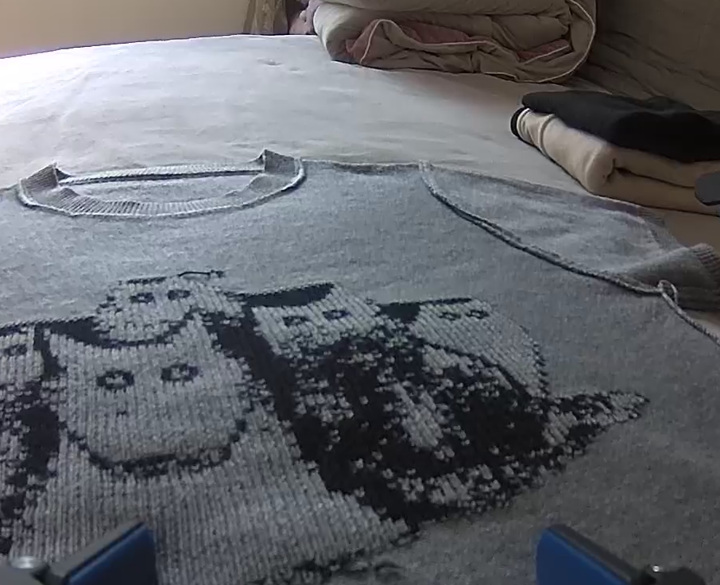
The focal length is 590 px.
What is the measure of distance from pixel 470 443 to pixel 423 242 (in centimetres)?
15.6

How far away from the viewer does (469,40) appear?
0.960 metres

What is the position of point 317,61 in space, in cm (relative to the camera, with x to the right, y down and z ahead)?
(-6.9, -39.5, 95.6)

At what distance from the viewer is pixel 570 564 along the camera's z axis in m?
0.115

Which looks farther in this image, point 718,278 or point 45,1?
point 45,1

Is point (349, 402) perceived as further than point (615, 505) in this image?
Yes

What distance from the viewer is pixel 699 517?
156 mm

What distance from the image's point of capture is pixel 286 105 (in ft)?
2.015

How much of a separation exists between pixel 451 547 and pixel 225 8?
243.0 centimetres

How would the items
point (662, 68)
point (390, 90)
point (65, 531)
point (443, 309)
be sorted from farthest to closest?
point (662, 68)
point (390, 90)
point (443, 309)
point (65, 531)

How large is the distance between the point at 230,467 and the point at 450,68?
93.3cm

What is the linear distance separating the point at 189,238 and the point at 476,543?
213 mm

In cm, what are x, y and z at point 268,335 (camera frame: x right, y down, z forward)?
(-3.4, 1.6, 22.1)

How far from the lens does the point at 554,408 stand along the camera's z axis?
0.636ft

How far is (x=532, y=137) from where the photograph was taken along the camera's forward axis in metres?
0.537

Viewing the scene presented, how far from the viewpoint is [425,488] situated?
0.530ft

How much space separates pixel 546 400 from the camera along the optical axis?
7.81 inches

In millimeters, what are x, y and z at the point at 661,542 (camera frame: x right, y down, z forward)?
(90, 70, 147)

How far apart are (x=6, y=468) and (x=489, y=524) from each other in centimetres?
14.1

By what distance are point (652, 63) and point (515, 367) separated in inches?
38.84

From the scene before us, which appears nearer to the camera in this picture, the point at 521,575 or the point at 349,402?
the point at 521,575

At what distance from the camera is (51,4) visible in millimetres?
1910

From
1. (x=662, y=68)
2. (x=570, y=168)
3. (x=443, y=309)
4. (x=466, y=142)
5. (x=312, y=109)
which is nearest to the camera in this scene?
(x=443, y=309)
